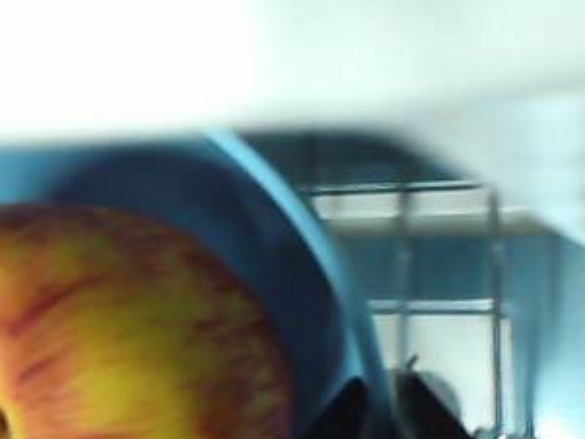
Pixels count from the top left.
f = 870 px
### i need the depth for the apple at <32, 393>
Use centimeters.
11.6cm.

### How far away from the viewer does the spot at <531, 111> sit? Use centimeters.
6.1cm.

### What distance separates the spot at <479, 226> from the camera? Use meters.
0.221m.

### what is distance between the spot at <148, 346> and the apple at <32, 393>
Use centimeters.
1.5cm.

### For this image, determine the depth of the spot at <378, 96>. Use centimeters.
6.1cm.

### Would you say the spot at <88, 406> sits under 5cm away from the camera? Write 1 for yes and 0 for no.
0

